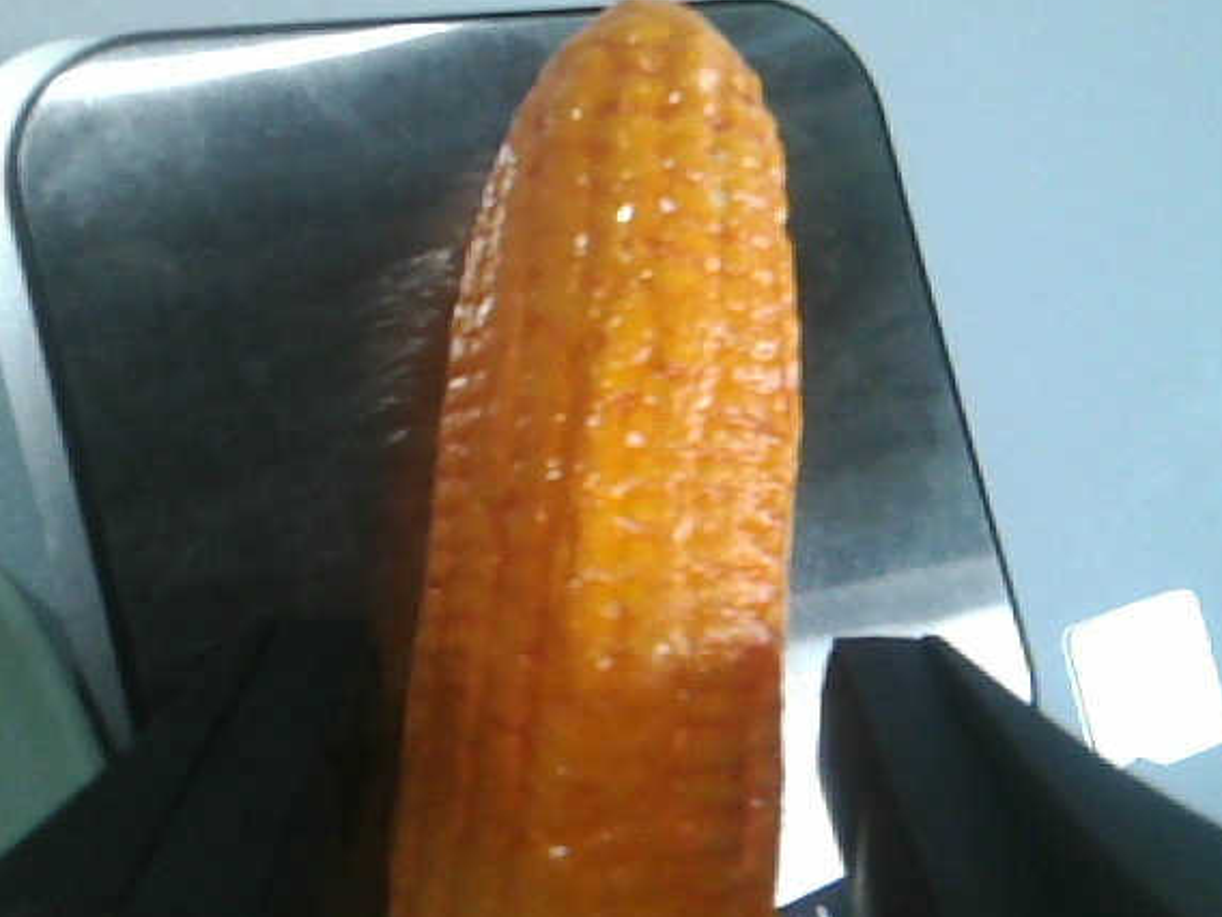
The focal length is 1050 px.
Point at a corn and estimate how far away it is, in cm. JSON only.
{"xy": [581, 866], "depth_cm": 9.9}
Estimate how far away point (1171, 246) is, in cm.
26.8
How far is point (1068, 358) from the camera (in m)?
0.248
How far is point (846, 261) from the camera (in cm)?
17.9
